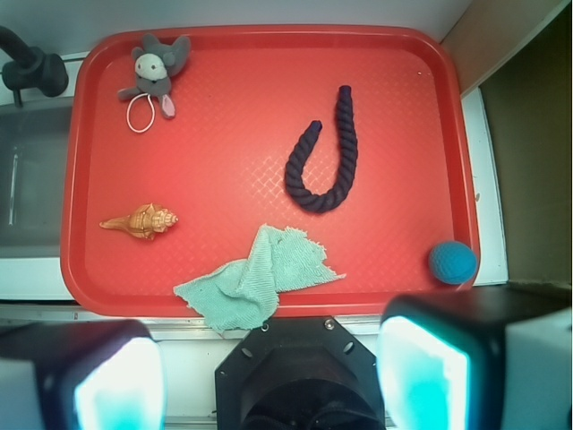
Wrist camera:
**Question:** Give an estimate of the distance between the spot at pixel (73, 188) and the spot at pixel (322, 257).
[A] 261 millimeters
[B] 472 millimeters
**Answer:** [A]

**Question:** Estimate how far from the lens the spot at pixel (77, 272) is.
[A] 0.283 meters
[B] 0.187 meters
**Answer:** [A]

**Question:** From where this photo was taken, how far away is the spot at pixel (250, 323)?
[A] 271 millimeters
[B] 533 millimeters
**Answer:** [A]

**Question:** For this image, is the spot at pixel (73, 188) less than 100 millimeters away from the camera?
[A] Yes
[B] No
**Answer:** [B]

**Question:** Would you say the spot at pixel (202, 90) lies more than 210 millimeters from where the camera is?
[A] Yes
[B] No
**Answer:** [A]

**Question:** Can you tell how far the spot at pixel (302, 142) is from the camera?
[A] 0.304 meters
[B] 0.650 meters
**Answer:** [A]

